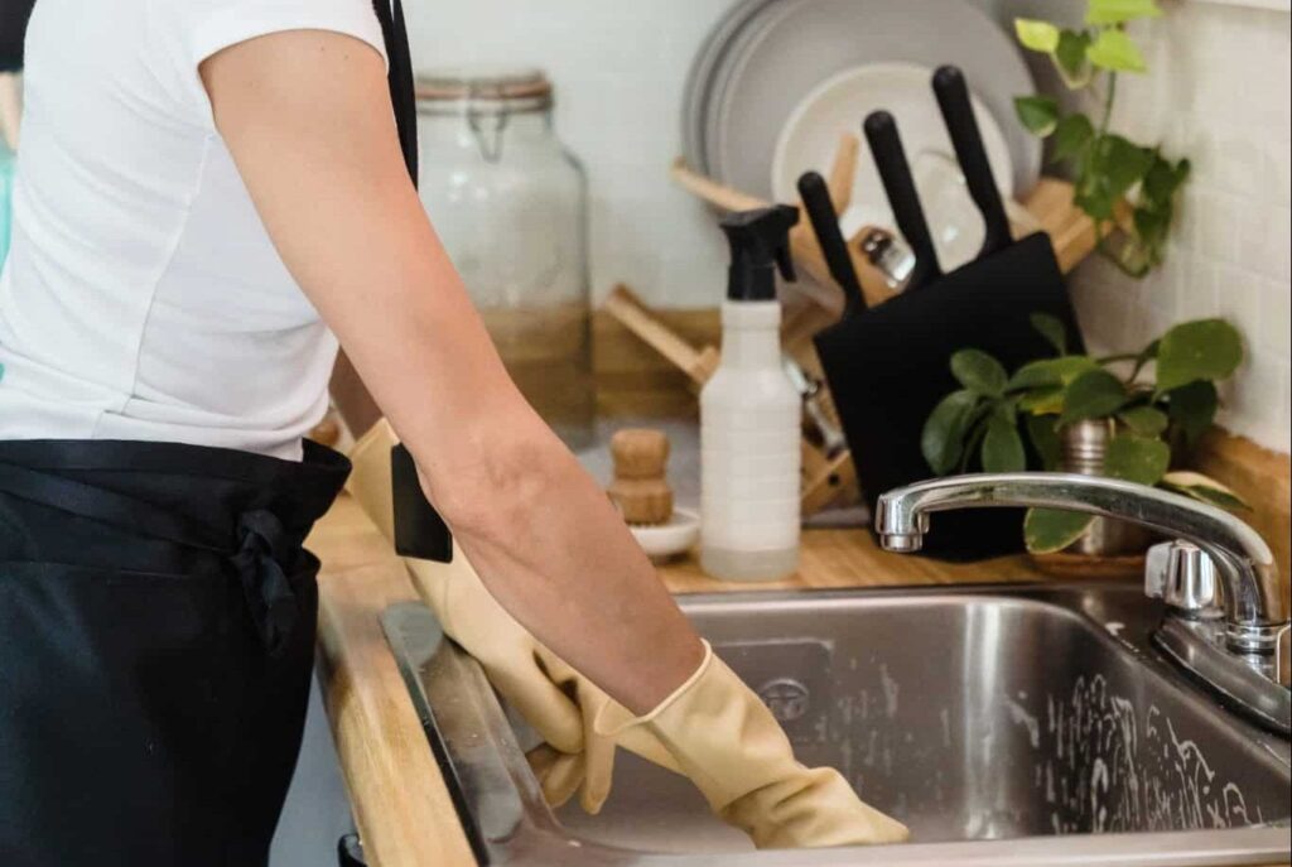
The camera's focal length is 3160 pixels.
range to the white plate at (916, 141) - 2.471 m
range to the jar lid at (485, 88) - 2.455 m
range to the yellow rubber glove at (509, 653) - 1.878 m
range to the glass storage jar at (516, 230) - 2.493 m
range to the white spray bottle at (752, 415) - 2.126 m
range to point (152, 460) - 1.750 m
